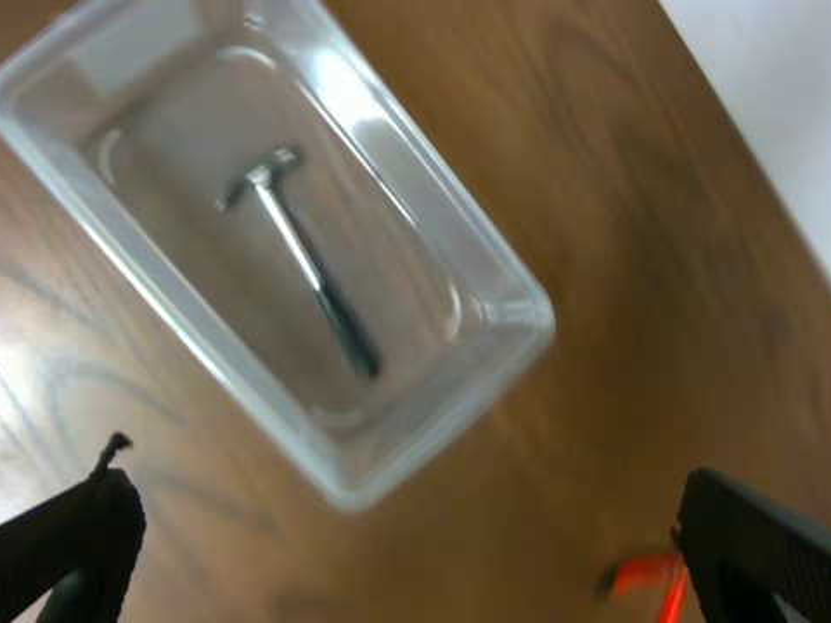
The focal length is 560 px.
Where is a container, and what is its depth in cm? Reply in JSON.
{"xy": [158, 89], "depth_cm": 40.3}
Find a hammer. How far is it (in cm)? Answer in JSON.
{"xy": [277, 163], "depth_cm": 42.2}
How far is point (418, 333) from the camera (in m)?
0.45
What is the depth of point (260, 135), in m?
0.42
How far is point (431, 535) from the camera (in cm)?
45.1
